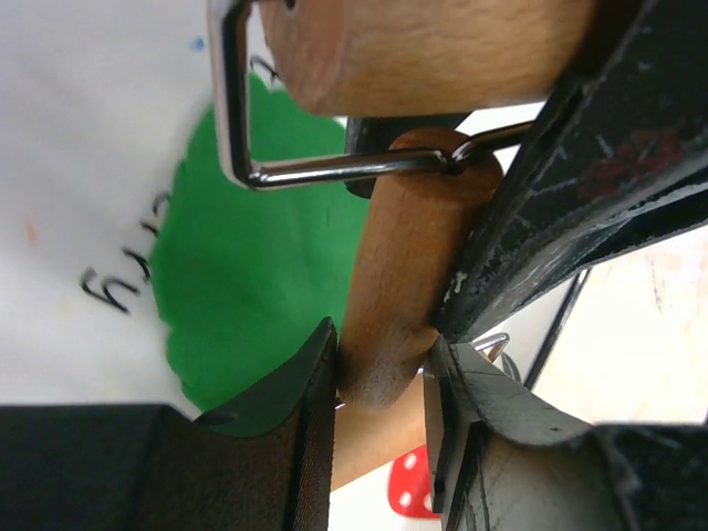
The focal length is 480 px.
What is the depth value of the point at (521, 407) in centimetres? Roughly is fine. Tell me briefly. Roughly 8cm from the viewpoint.
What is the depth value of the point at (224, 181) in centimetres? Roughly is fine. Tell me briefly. Roughly 16cm from the viewpoint.
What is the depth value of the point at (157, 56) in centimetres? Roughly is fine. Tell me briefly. Roughly 15cm from the viewpoint.
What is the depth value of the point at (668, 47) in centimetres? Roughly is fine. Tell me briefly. Roughly 4cm from the viewpoint.
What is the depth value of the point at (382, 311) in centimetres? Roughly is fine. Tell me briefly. Roughly 10cm from the viewpoint.
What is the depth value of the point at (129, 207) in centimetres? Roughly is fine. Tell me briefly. Roughly 15cm from the viewpoint.
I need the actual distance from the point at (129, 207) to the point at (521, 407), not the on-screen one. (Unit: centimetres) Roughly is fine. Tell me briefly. 13cm or so.
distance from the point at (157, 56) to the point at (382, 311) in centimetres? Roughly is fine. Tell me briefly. Somewhere around 12cm.
